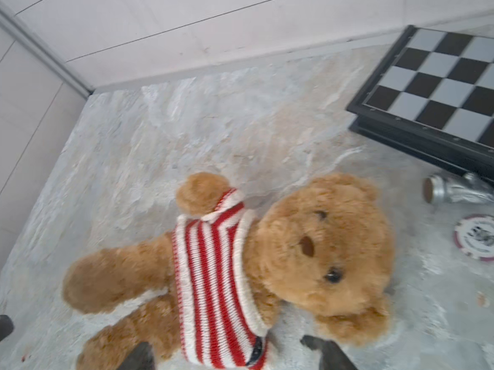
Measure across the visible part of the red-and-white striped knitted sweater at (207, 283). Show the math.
Real size ≈ 7.0 cm
Edges: (176, 286), (246, 280)
Size in the image = sqrt((246 - 176)^2 + (286 - 280)^2) = 70 px
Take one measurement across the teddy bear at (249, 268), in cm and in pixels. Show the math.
Real size ≈ 30.2 cm
Edges: (66, 302), (393, 242)
Size in the image = sqrt((393 - 66)^2 + (302 - 242)^2) = 332 px
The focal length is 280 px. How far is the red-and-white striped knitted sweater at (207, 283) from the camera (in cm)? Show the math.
Depth = focal length * real size / size in the image = 280 * 7.0 / 70 = 28.0 cm
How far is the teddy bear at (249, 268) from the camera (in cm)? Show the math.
Depth = focal length * real size / size in the image = 280 * 30.2 / 332 = 25.5 cm
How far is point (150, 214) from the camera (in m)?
0.46
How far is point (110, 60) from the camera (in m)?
0.66
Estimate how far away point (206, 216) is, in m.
0.29
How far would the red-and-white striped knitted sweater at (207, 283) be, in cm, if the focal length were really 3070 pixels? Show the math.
Depth = focal length * real size / size in the image = 3070 * 7.0 / 70 = 307.0 cm
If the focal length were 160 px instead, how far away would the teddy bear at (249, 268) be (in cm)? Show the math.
Depth = focal length * real size / size in the image = 160 * 30.2 / 332 = 14.6 cm
